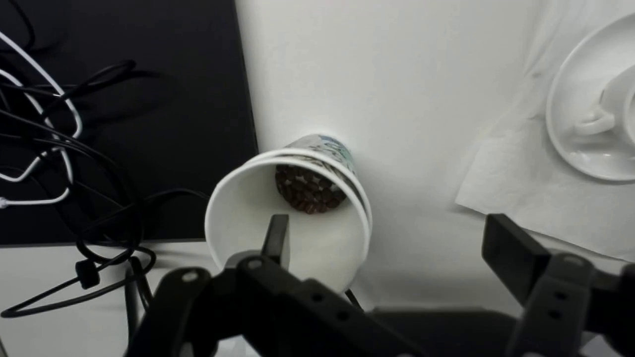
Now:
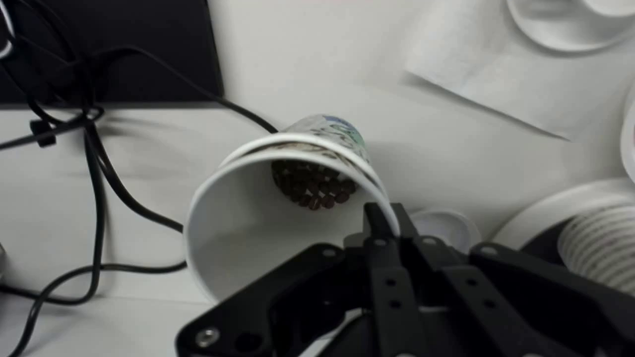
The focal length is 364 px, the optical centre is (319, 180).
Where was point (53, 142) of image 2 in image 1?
[97, 282]
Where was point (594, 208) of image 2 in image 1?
out of view
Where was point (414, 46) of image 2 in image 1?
[460, 178]
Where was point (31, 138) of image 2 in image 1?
[76, 279]
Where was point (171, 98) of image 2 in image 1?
hidden
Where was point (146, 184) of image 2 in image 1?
hidden
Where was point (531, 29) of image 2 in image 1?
[576, 161]
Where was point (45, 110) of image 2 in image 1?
[92, 249]
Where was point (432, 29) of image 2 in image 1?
[478, 165]
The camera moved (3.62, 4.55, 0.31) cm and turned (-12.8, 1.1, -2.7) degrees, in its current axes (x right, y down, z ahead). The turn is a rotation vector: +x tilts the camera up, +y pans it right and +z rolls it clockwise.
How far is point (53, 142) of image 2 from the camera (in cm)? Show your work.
Match in image 1: (97, 282)
Lens distortion: small
Corrected for the turn = (97, 282) rotated by (12.8, -1.1, 2.7) degrees = (92, 188)
Shift in y = 188 - 142 = 46 px
Pixels from centre = 188 - 180 = 8 px
Depth = (focal length * move down - pixels from centre * move ahead) / shift = (364 * 4.55 - 8 * 0.31) / 46 = (1656.2 - 2.48) / 46 = 1653.72 / 46 = 36.0 cm
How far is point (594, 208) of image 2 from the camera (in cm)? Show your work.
Match in image 1: out of view, so can't triangulate
Estimated depth ≈ 32.3 cm
